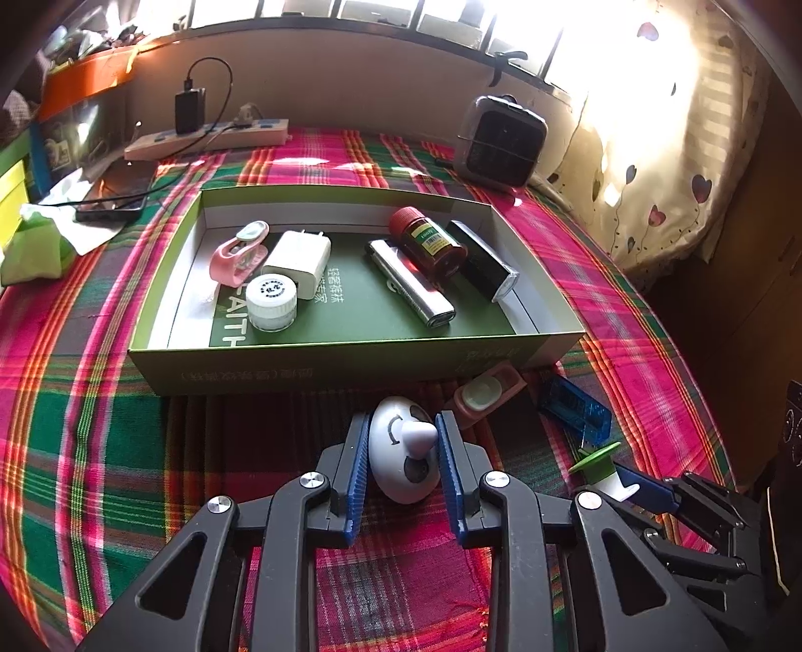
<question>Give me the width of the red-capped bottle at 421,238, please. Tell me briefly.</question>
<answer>It measures about 30 mm.</answer>
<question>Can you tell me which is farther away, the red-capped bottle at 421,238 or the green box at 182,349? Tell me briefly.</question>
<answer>Probably the red-capped bottle.</answer>
